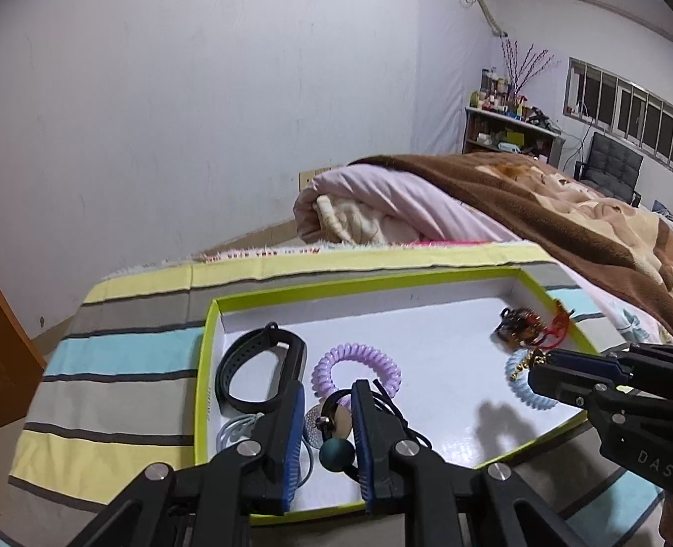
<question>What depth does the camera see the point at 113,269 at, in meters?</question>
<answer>Roughly 0.920 m.</answer>
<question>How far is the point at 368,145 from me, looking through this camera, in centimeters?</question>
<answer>About 148.9 cm from the camera.</answer>
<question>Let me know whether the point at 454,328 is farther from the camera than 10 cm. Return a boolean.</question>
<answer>true</answer>
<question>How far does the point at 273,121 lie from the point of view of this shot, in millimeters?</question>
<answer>Depth: 1100 mm.</answer>
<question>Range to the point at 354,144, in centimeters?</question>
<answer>Looks like 142.9 cm.</answer>
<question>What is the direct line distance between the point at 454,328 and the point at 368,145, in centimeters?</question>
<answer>Around 144.7 cm, point to point.</answer>
